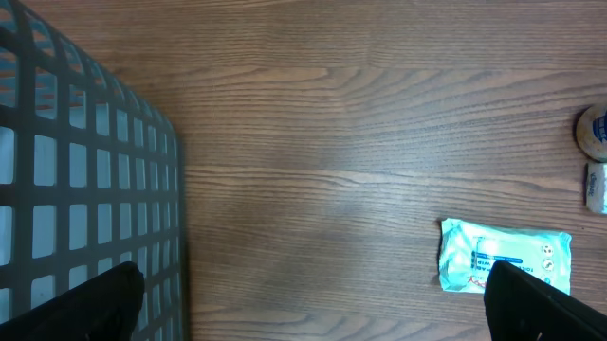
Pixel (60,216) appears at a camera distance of 0.16 m.
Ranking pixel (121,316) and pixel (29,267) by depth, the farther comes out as pixel (29,267).
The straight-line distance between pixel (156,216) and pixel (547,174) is 0.40 m.
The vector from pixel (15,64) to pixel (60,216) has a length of 0.08 m.
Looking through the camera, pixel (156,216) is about 0.27 m away.
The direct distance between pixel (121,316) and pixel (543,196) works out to 0.40 m.
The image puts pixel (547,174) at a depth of 0.33 m.
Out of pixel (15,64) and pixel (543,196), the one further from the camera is pixel (543,196).
